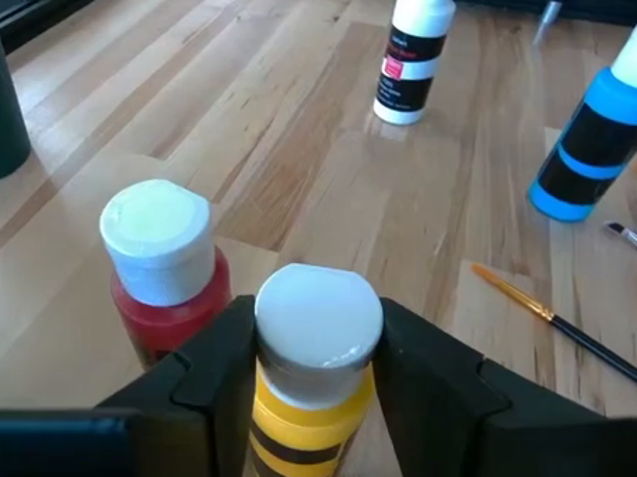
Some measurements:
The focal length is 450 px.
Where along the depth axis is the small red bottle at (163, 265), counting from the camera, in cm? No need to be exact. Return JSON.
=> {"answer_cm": 10}
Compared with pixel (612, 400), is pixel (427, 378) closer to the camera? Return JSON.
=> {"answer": true}
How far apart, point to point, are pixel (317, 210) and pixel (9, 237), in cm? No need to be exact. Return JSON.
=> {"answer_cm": 17}
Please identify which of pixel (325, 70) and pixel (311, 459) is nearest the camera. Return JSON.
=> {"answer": "pixel (311, 459)"}
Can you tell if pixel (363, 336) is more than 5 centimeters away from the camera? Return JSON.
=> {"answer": true}
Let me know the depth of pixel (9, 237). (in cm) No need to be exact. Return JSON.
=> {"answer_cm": 22}
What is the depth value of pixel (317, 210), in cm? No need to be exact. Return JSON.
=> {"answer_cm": 26}
